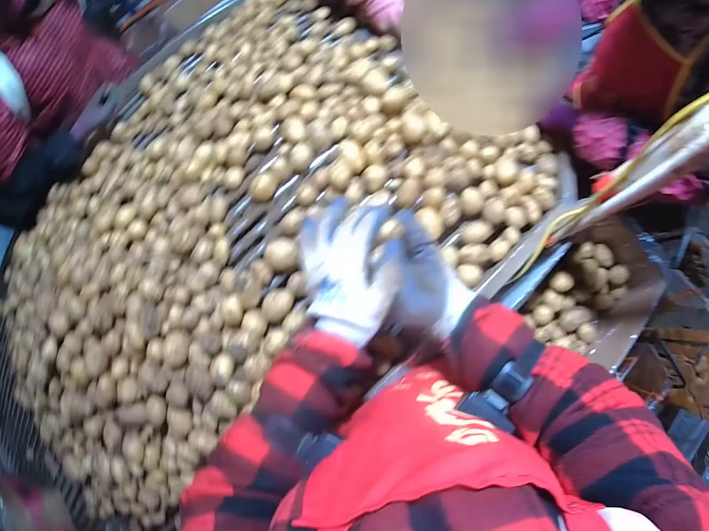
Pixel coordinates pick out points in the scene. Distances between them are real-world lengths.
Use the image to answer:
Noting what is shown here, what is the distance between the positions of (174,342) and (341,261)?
0.34m

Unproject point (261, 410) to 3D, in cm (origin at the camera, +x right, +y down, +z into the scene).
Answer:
(-10.6, 15.0, 32.3)

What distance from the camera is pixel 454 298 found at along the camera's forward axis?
0.36 m

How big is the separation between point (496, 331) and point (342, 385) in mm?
172

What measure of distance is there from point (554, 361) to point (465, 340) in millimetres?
99

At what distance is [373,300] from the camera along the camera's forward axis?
1.122 feet

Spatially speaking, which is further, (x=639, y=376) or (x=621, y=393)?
(x=639, y=376)

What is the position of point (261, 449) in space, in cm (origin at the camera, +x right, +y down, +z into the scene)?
(-10.6, 18.3, 29.8)

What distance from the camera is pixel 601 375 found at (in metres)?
0.27

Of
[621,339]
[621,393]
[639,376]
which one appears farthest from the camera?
[639,376]

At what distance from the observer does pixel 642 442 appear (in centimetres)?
15.2

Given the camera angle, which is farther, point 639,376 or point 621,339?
point 639,376

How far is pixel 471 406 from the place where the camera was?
1.044 feet

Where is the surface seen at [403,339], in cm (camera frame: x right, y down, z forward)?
(7.6, 11.7, 52.1)

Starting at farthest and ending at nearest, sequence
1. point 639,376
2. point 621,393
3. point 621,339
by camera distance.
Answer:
1. point 639,376
2. point 621,339
3. point 621,393

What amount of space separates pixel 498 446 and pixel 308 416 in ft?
0.63

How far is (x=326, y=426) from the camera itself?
32.9 centimetres

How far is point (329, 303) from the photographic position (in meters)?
0.35

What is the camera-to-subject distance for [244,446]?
0.30 m

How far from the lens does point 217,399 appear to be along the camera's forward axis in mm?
482

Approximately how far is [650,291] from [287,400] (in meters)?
0.81

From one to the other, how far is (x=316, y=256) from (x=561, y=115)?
487mm
